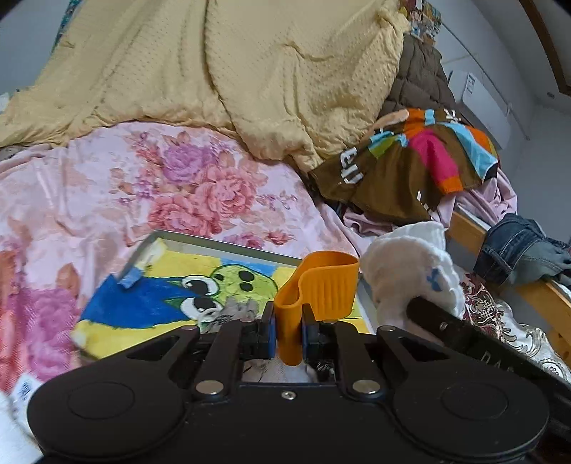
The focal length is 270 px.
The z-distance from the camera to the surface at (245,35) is 0.694 m.
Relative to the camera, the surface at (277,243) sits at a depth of 0.499 m.
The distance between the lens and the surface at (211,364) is 0.070 m.
